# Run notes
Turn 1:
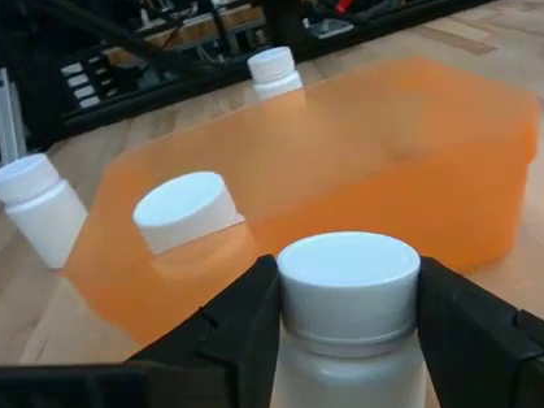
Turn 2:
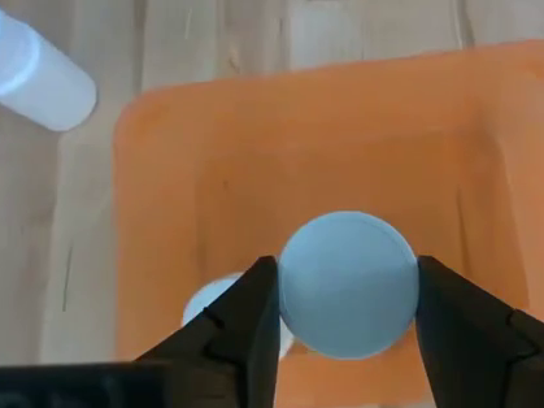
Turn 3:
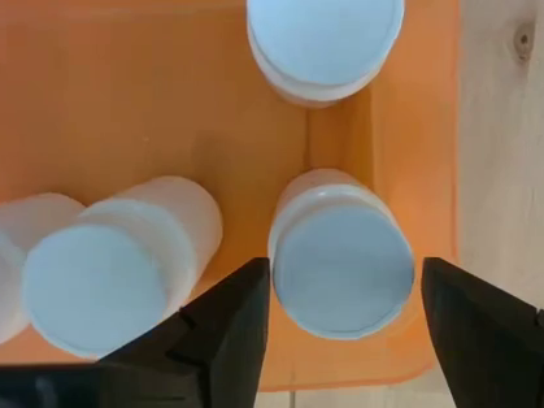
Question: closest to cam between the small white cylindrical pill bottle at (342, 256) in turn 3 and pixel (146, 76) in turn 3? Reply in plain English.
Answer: Looks like the small white cylindrical pill bottle at (342, 256) in turn 3.

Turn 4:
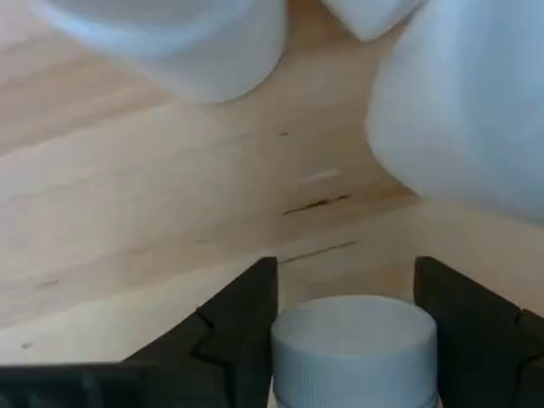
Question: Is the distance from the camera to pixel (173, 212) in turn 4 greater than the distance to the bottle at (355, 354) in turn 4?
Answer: yes

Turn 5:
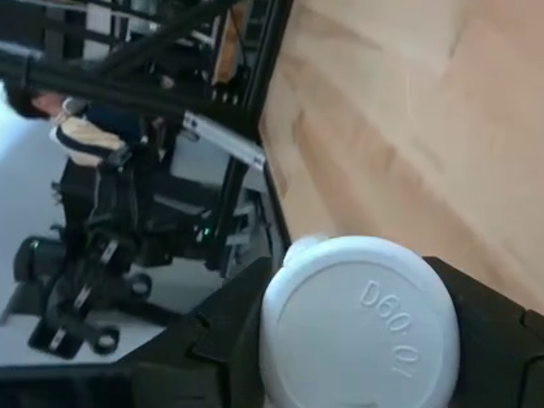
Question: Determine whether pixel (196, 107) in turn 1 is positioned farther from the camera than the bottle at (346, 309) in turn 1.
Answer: yes

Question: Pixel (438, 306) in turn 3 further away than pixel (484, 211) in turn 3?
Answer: no

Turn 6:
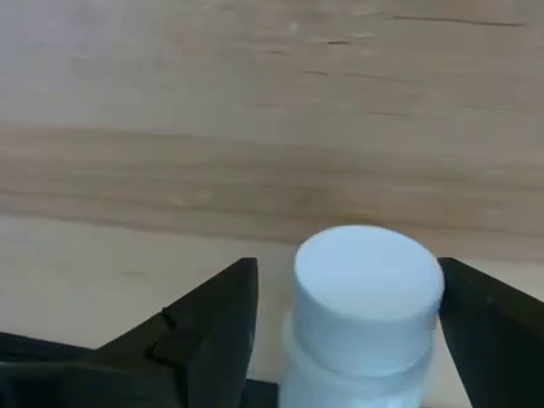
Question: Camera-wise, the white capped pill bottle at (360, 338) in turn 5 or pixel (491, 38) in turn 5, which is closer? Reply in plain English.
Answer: Looks like the white capped pill bottle at (360, 338) in turn 5.

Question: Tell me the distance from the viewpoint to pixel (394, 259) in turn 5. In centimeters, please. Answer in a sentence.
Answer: It's about 7.9 centimetres away.

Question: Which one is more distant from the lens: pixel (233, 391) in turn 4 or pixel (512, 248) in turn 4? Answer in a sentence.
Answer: It's pixel (512, 248) in turn 4.

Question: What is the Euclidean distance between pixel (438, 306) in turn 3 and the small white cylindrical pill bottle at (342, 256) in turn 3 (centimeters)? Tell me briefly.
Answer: Approximately 2.5 centimetres.

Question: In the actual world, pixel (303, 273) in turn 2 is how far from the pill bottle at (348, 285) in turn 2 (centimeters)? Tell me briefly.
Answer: Roughly 1.2 centimetres.

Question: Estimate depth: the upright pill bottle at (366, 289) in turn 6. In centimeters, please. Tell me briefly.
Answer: Roughly 9.1 centimetres from the viewpoint.

